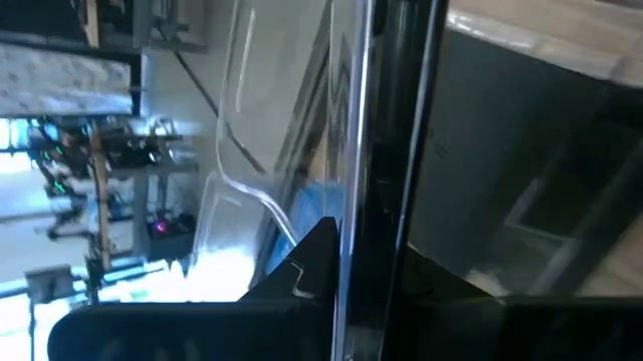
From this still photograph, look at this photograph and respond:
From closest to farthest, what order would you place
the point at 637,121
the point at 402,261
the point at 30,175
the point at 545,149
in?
the point at 402,261
the point at 637,121
the point at 545,149
the point at 30,175

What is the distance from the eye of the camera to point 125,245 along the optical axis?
3305mm

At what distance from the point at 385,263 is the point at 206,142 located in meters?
3.100

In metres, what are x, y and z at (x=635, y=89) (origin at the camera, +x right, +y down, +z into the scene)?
(0.141, -0.041, 0.144)

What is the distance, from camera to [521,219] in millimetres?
188

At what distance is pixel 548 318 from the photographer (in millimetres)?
34

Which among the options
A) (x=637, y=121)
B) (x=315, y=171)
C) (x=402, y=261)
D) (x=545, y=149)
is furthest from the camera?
(x=315, y=171)

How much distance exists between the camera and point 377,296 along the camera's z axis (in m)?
0.064

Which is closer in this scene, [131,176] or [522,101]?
[522,101]

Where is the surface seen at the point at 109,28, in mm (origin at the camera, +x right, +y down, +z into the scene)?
(-1773, -1279, 2704)

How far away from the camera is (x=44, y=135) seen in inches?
118.76

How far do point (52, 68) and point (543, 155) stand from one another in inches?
163.59

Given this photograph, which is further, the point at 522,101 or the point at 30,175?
the point at 30,175

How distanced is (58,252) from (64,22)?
218.2cm

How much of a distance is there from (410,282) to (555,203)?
0.153m

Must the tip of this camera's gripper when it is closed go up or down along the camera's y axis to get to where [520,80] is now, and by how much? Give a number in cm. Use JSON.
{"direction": "up", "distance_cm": 7.4}

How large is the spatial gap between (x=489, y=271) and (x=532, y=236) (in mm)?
36

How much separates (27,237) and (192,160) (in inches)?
68.18

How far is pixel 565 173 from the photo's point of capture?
0.167 meters

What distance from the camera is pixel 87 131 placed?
311.9 cm

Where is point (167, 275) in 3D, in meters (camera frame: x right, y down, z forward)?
(-1.687, 1.042, 3.572)

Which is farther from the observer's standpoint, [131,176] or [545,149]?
[131,176]

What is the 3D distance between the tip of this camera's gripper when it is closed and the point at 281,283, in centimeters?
4.9

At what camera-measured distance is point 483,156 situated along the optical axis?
199 millimetres

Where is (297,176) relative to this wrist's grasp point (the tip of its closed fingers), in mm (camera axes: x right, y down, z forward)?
(-34, -23, 233)

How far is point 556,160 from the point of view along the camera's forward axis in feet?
0.555

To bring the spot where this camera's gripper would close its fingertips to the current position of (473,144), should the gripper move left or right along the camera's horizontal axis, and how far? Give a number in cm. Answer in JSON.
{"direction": "right", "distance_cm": 8.5}
